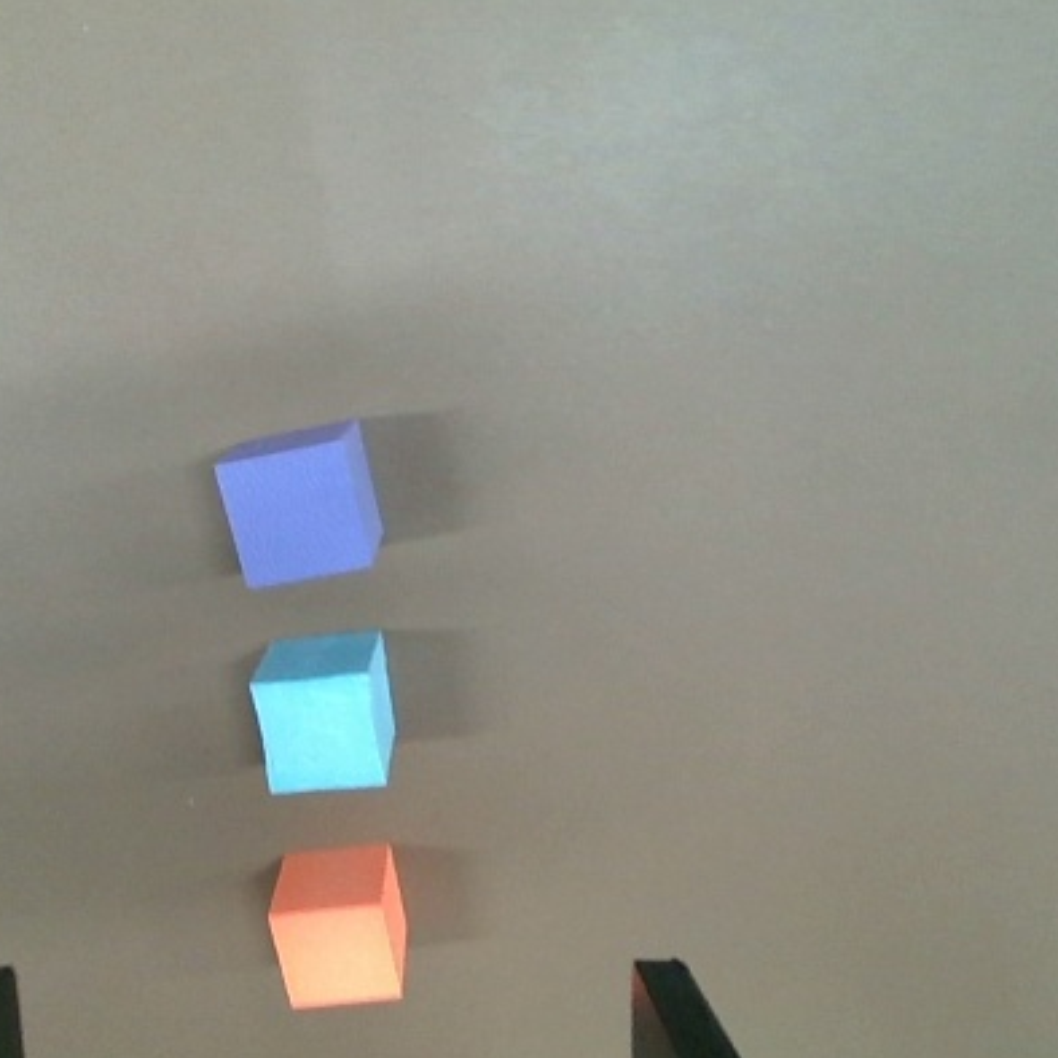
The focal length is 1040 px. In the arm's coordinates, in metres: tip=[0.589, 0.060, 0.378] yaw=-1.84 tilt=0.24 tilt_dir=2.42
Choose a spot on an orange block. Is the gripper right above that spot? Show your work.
Orange block: pixel (339, 919)
Spot straight below the gripper: (446, 472)
Gap right in the image ~ -0.052 m
Gap up in the image ~ -0.227 m
Image right, in the arm's axes = (cos(yaw), sin(yaw)) = (cos(-1.84), sin(-1.84)) = (-0.266, -0.964)
Image up, in the arm's axes = (-sin(yaw), cos(yaw)) = (0.964, -0.266)
Move = gap right * image right + gap up * image up = -0.052 * (-0.266, -0.964) + (-0.227) * (0.964, -0.266) = (-0.205, 0.111) m
Goal = tip + move = (0.589, 0.060) + (-0.205, 0.111) = (0.384, 0.171) m
Distance to move = sqrt((-0.205)**2 + 0.111**2) = 0.233 m
Lined up (within 0.02 m)? 0.233 >= 0.02, so no
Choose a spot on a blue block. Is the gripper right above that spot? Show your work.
Blue block: pixel (320, 688)
Spot straight below the gripper: (446, 472)
Gap right in the image ~ -0.057 m
Gap up in the image ~ -0.094 m
Image right, in the arm's axes = (cos(yaw), sin(yaw)) = (cos(-1.84), sin(-1.84)) = (-0.266, -0.964)
Image up, in the arm's axes = (-sin(yaw), cos(yaw)) = (0.964, -0.266)
Move = gap right * image right + gap up * image up = -0.057 * (-0.266, -0.964) + (-0.094) * (0.964, -0.266) = (-0.075, 0.080) m
Goal = tip + move = (0.589, 0.060) + (-0.075, 0.080) = (0.514, 0.140) m
Distance to move = sqrt((-0.075)**2 + 0.080**2) = 0.110 m
Lined up (within 0.02 m)? 0.110 >= 0.02, so no
